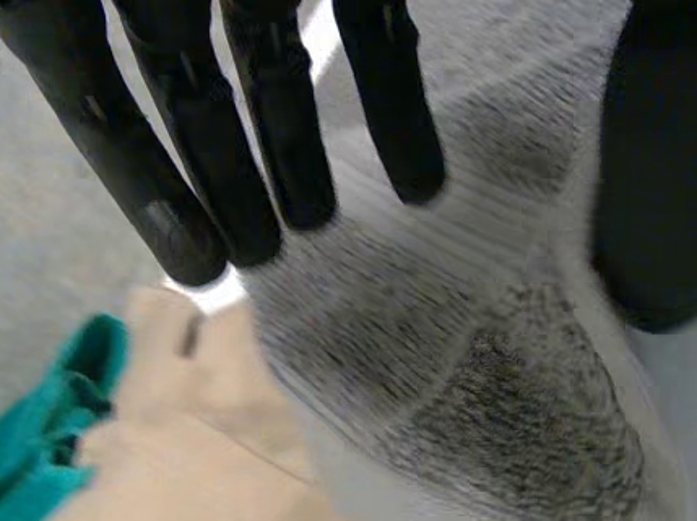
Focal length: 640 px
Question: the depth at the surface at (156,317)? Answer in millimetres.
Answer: 433

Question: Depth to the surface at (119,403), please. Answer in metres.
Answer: 0.376

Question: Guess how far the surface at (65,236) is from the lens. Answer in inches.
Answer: 21.8

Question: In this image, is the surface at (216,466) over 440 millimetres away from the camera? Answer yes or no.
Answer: no

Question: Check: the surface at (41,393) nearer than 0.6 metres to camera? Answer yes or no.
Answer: yes

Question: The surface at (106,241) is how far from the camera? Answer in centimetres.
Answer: 57.0

